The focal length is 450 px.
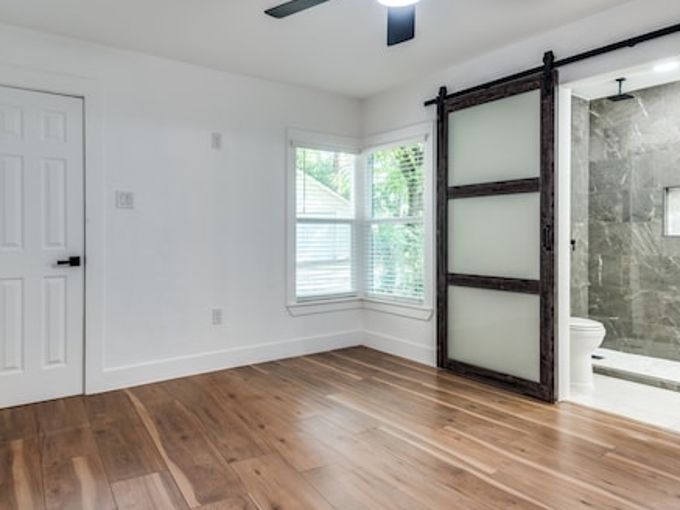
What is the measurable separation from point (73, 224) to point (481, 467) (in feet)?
9.34

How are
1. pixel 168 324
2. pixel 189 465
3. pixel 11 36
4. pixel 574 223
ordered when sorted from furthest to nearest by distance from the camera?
pixel 574 223 > pixel 168 324 > pixel 11 36 > pixel 189 465

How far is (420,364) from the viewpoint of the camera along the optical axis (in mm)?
4019

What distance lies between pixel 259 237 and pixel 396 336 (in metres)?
1.57

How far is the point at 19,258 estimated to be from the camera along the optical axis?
2.75m

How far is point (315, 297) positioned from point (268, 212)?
947 mm

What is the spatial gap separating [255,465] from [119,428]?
0.93m

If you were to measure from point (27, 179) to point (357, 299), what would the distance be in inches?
119

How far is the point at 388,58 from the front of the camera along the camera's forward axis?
3.51 meters

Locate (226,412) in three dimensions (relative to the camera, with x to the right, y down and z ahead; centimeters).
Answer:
(-72, 98, 281)

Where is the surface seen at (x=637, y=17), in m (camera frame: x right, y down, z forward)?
(1.70, -1.38, 2.78)

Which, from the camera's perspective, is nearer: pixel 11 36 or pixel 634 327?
pixel 11 36

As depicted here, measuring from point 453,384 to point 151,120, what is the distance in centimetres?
300

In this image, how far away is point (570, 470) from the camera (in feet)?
7.53

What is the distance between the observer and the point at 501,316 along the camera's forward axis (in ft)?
11.5

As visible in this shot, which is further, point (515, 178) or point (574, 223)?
point (574, 223)

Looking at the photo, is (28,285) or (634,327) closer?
(28,285)

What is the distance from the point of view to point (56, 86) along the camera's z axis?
2.83 meters

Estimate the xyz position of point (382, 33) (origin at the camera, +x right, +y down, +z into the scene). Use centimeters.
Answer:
(27, -149, 304)

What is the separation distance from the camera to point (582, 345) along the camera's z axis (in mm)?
3514

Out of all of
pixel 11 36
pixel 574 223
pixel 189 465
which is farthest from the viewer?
pixel 574 223

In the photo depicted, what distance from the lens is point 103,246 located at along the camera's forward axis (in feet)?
10.0

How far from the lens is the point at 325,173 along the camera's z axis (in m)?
4.39
